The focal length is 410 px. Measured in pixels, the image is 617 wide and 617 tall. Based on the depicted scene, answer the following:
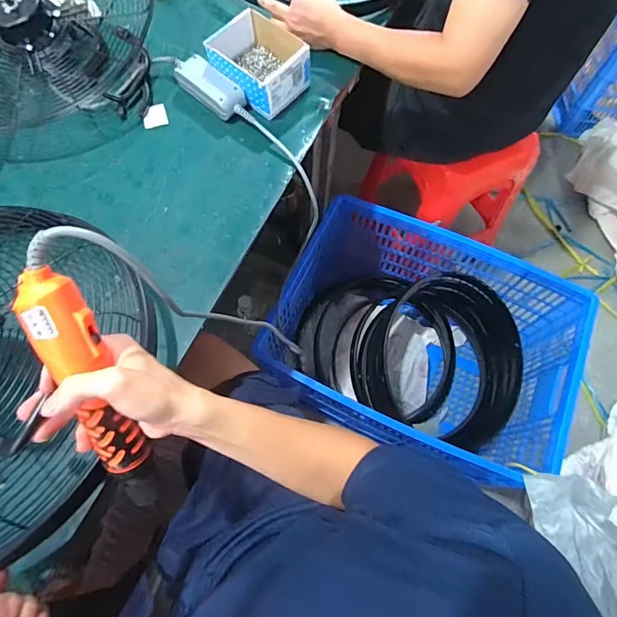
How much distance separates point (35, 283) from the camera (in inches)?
11.62

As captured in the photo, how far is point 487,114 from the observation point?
29.72 inches

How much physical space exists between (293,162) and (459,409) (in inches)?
35.13

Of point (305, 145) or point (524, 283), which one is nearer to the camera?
point (305, 145)

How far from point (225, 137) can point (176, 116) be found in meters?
0.10

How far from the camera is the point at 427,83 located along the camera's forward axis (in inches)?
25.18

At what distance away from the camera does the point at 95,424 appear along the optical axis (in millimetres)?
340

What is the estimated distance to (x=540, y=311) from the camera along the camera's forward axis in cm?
105.7

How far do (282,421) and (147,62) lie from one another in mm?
630

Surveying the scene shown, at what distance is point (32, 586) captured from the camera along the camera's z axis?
42.0cm

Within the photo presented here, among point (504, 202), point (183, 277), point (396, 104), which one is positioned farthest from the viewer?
point (504, 202)

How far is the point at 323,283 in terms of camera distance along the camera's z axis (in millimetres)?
1215

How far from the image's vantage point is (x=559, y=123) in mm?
1582

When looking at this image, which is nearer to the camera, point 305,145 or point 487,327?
point 305,145

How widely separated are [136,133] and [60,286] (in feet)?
1.49

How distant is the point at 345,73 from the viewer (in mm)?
703

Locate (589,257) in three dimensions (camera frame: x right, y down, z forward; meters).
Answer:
(0.954, -0.173, 1.390)

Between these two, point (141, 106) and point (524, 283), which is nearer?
point (141, 106)

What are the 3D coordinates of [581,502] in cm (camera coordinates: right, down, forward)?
(46.2, 32.9, 69.6)

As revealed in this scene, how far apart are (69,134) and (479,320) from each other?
1.06 meters

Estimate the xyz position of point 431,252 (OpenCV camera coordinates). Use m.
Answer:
(0.320, -0.145, 1.062)

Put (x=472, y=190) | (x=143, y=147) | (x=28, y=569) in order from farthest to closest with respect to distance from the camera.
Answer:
(x=472, y=190) → (x=143, y=147) → (x=28, y=569)

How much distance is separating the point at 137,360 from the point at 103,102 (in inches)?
21.05
